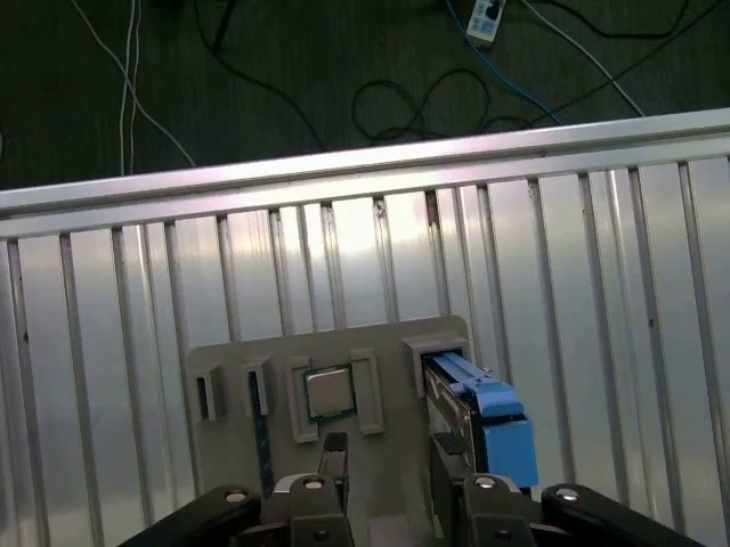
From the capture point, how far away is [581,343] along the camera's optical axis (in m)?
0.346

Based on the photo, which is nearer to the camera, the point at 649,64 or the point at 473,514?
the point at 473,514

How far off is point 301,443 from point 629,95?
51.95 inches

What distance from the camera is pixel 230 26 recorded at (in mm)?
1184

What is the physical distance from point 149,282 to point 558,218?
1.039 ft

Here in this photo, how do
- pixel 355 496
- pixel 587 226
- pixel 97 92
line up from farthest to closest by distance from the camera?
pixel 97 92 > pixel 587 226 > pixel 355 496

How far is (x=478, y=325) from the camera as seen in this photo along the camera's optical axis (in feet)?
1.129

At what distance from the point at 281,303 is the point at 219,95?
1.025 meters

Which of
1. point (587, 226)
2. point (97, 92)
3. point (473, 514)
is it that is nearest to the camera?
point (473, 514)

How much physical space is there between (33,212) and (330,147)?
908mm

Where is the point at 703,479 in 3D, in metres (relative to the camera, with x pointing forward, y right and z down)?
(0.344, 0.262, 0.154)

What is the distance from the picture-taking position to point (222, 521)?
0.333 ft

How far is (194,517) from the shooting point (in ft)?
0.328

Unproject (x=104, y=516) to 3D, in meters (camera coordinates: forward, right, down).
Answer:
(0.335, -0.193, 0.179)

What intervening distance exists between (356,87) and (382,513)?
1.093 metres

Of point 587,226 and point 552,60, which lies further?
point 552,60

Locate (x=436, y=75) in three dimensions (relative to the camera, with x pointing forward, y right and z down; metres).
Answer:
(1.194, 0.196, -0.538)

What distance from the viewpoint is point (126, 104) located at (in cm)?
118.5

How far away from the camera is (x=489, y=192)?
34.7 cm

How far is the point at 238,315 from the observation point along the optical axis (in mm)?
341

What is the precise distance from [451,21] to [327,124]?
0.433m

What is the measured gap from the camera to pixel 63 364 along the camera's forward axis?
0.338 meters

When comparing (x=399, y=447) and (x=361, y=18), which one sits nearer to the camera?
(x=399, y=447)
